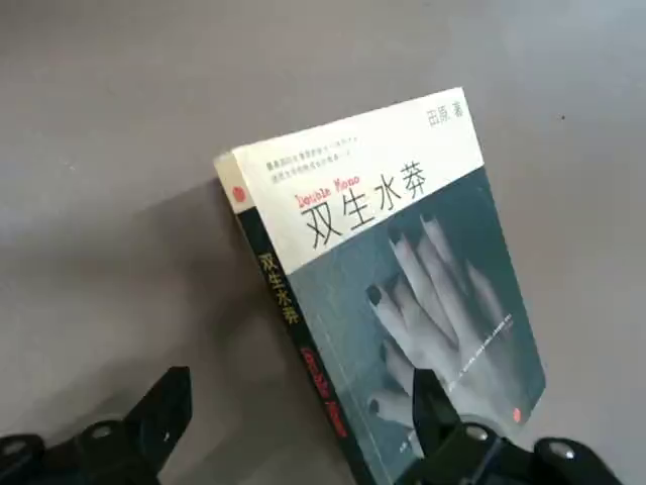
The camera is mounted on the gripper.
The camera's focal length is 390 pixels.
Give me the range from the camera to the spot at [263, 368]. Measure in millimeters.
181 millimetres.
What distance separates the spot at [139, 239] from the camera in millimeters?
Roughly 157 millimetres from the viewpoint.
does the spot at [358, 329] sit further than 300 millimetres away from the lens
no
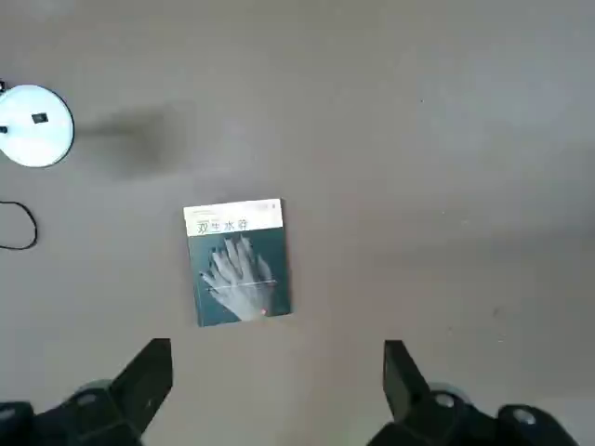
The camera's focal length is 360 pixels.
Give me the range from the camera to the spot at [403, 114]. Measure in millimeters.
606 millimetres.
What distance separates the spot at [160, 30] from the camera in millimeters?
Roughly 599 millimetres from the viewpoint.
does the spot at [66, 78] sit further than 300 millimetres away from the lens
yes
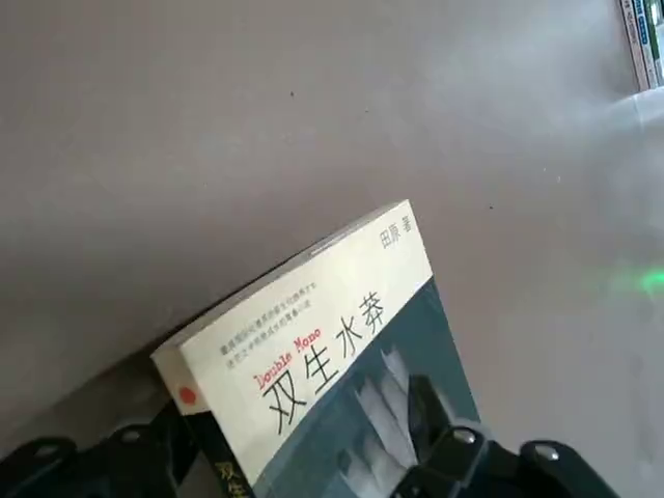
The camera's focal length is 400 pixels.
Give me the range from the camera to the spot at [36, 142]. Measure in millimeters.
128 millimetres.
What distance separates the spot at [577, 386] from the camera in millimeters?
Roughly 429 millimetres from the viewpoint.
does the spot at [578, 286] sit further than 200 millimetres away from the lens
yes
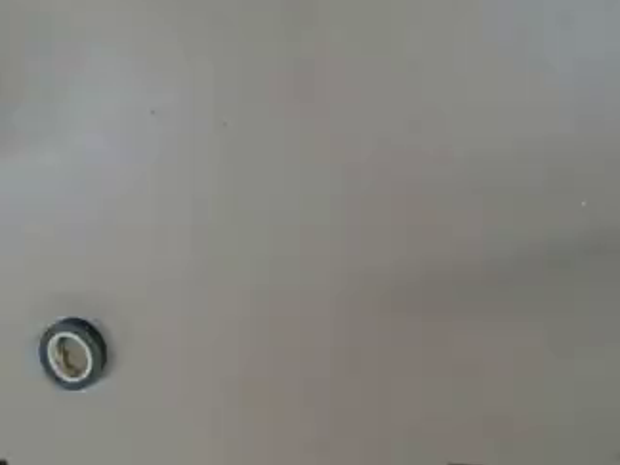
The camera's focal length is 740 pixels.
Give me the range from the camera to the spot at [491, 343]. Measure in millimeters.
598 millimetres.
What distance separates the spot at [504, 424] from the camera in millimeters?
Roughly 607 millimetres from the viewpoint.
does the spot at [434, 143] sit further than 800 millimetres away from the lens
no
